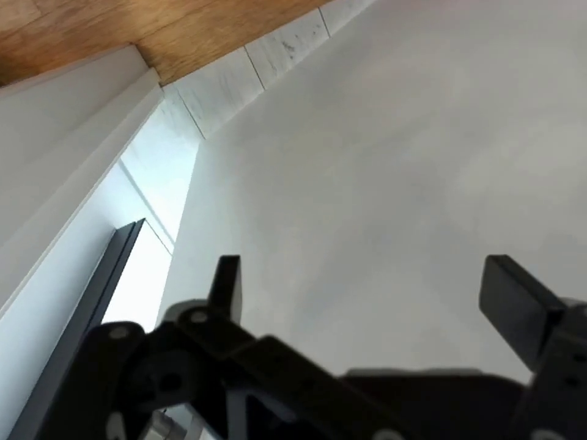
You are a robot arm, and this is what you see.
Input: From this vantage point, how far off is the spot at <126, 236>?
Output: Looks like 88.1 cm.
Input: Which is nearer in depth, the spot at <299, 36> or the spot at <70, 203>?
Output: The spot at <70, 203> is closer.
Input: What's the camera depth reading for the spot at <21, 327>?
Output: That's 58.2 cm.
